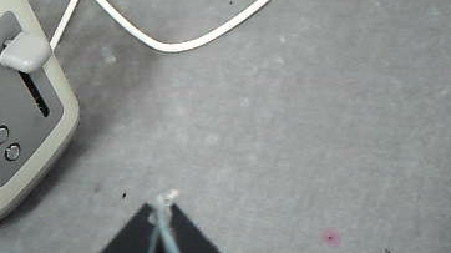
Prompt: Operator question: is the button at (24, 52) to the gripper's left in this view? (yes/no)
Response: yes

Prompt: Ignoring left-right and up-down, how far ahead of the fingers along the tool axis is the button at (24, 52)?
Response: 24.5 cm

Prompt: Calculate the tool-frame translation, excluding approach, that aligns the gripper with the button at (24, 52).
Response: 9.6 cm to the left / 3.0 cm down

